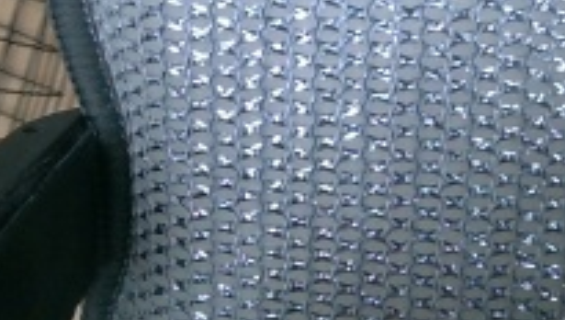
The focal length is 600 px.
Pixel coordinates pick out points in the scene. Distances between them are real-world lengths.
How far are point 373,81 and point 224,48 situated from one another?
1.9 cm

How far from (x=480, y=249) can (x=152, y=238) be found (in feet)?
0.143

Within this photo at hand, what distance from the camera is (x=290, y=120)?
7.5 centimetres

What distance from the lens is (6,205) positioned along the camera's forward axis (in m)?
0.066

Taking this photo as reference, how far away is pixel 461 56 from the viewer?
7.3 centimetres

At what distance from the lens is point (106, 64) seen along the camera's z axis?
78 millimetres

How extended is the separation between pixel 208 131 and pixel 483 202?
37mm

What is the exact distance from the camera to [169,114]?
0.077 metres

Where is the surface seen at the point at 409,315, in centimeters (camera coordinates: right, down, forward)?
(1.7, 2.0, 8.1)

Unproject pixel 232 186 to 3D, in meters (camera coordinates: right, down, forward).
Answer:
(-0.006, 0.003, 0.078)

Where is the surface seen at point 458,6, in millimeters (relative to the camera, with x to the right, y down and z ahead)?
(22, -19, 71)

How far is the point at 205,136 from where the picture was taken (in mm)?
77

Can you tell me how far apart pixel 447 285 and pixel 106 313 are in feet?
0.155

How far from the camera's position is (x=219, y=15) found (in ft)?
0.239

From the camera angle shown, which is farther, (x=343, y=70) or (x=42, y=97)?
(x=42, y=97)

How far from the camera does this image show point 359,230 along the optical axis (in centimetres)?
7.9

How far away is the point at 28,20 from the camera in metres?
0.192

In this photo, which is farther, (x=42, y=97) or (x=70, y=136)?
(x=42, y=97)

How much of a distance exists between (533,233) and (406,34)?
3.1 cm

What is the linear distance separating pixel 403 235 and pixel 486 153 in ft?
0.049
